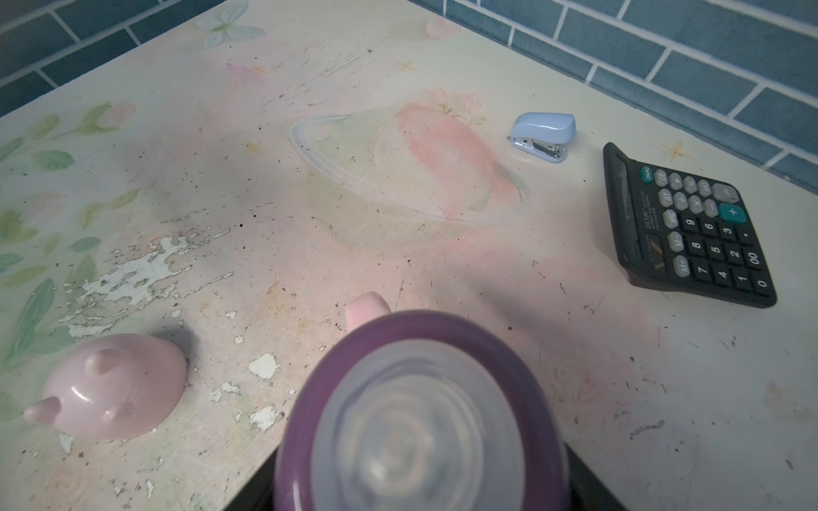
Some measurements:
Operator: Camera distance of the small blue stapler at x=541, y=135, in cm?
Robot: around 29.6 cm
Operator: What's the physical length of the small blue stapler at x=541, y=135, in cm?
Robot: around 5.6 cm
